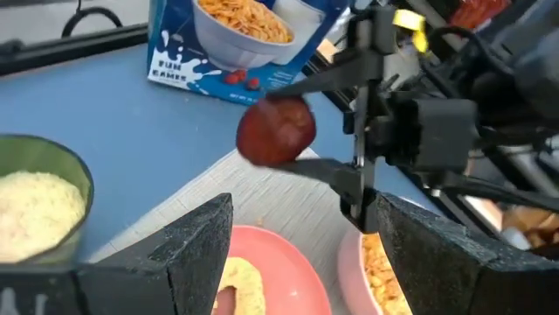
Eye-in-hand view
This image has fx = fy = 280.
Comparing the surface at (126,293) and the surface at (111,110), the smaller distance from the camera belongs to the surface at (126,293).
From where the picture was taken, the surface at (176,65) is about 365 millimetres away.
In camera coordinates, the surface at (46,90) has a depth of 317 millimetres.
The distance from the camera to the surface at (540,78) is 186 millimetres.
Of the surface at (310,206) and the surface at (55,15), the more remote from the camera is the surface at (55,15).
